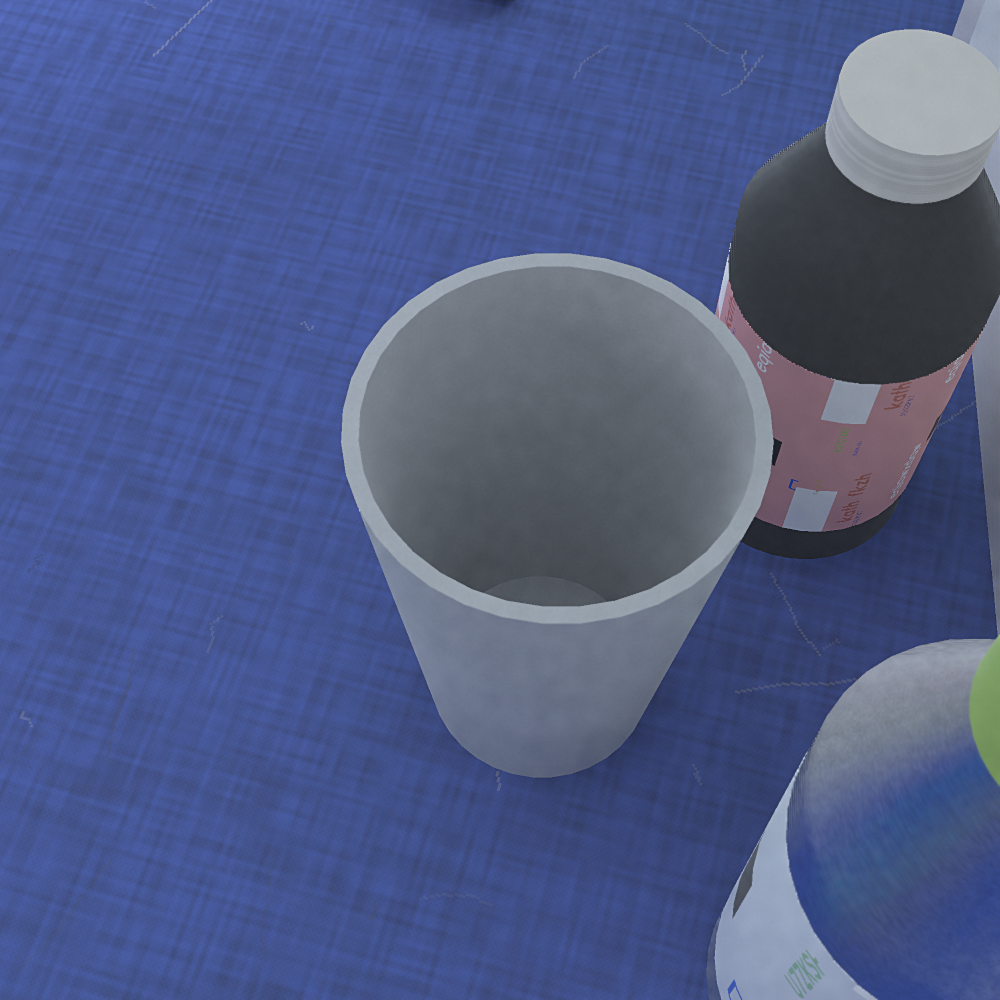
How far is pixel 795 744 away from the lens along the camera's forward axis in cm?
35.6

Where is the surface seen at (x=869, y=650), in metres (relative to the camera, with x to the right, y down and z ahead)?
(0.088, 0.036, 0.367)

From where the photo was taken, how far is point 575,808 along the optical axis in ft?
1.143

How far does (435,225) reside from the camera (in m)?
0.428

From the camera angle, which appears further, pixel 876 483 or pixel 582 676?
pixel 876 483

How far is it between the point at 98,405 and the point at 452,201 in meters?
0.114

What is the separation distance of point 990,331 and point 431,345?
174 mm

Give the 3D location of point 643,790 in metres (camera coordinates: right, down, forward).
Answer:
(0.033, 0.066, 0.350)

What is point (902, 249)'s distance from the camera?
0.286 metres

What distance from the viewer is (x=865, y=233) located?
28.6 cm

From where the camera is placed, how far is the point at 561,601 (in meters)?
0.368

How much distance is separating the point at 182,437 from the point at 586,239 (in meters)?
0.124

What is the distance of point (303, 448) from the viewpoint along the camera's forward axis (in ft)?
1.290

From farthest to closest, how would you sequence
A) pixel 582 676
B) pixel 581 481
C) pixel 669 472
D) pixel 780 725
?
pixel 780 725 → pixel 581 481 → pixel 669 472 → pixel 582 676

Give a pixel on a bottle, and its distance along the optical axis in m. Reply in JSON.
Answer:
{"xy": [866, 284], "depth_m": 0.291}

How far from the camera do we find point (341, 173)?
0.436 m

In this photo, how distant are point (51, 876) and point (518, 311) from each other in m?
0.165
